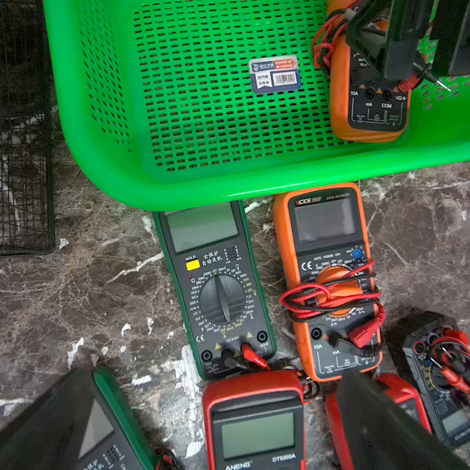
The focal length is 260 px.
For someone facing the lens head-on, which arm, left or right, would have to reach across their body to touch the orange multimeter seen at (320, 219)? right
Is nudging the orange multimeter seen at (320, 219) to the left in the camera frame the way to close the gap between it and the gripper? yes
